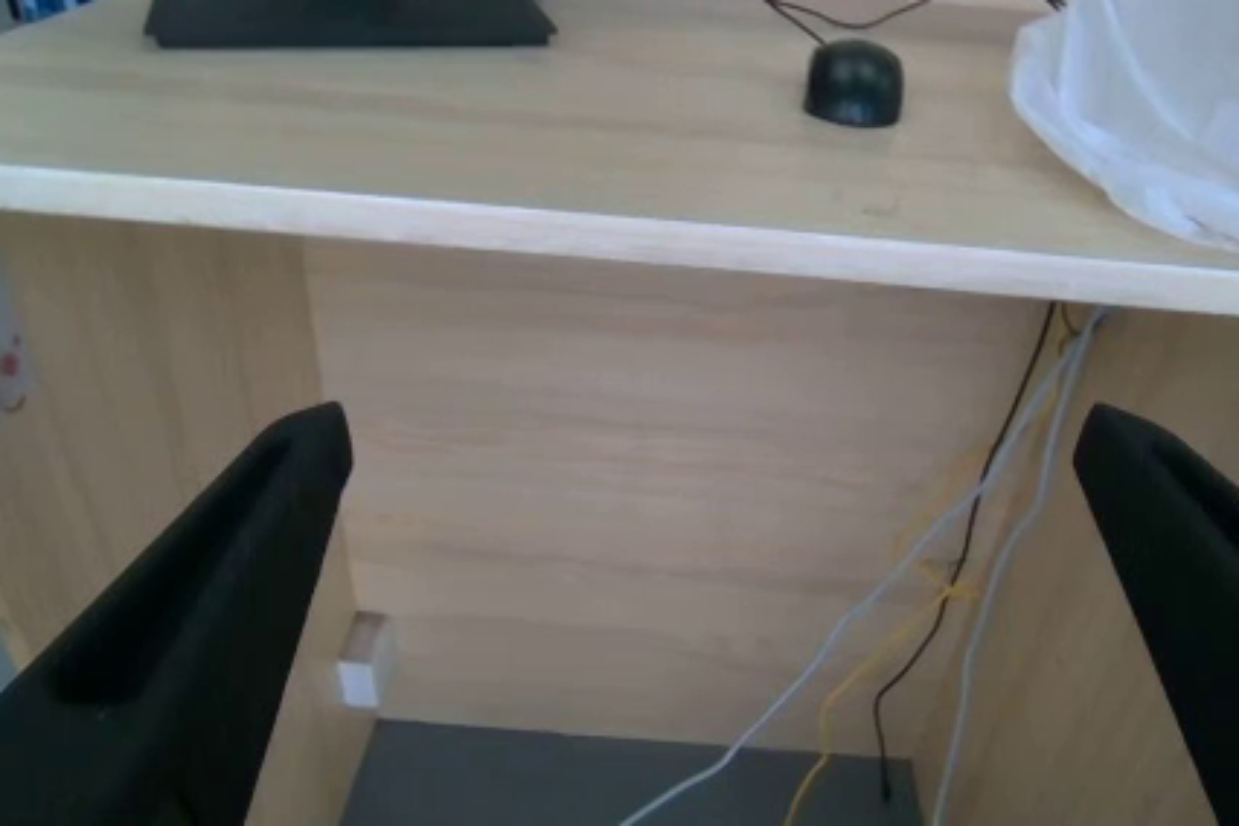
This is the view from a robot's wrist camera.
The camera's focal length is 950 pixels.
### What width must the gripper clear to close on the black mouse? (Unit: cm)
5.1 centimetres

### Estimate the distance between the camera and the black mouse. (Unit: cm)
49.9 centimetres

